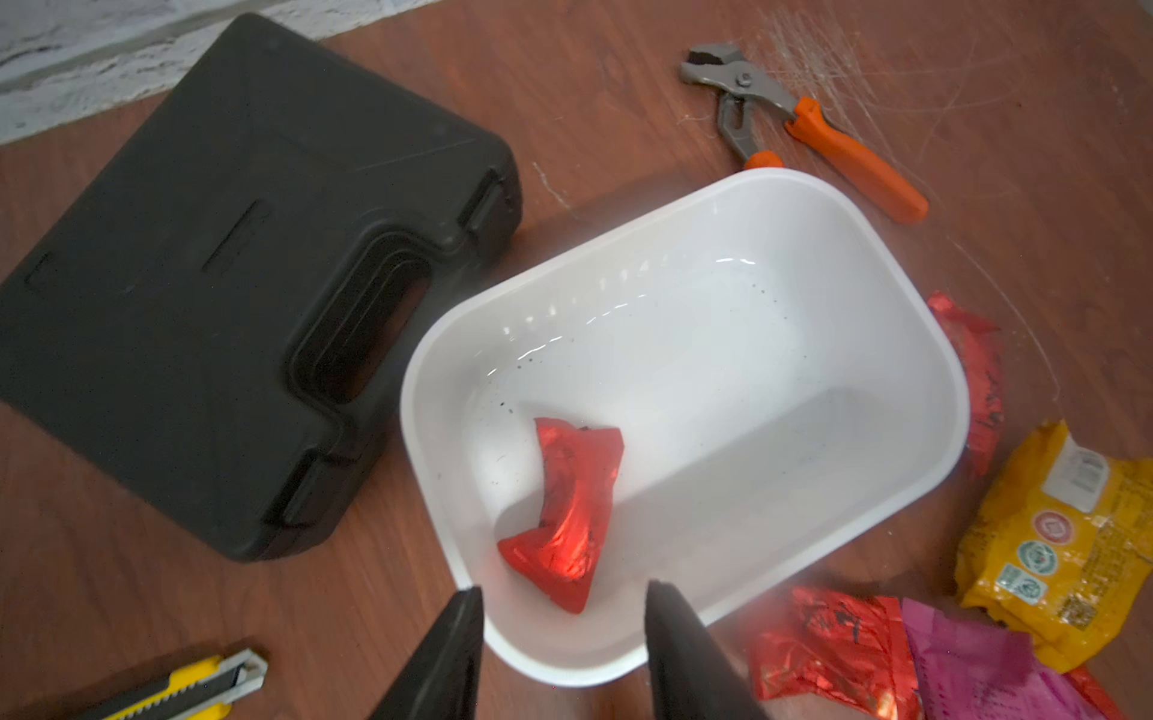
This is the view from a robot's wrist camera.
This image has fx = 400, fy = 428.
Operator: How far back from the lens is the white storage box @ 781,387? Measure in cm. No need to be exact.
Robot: 25 cm.
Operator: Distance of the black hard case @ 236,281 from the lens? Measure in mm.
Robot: 201 mm.
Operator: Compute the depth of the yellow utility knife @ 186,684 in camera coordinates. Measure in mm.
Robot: 208 mm.
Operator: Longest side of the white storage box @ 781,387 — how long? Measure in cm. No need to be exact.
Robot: 25 cm.
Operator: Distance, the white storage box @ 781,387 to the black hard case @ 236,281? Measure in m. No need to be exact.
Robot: 0.31 m.
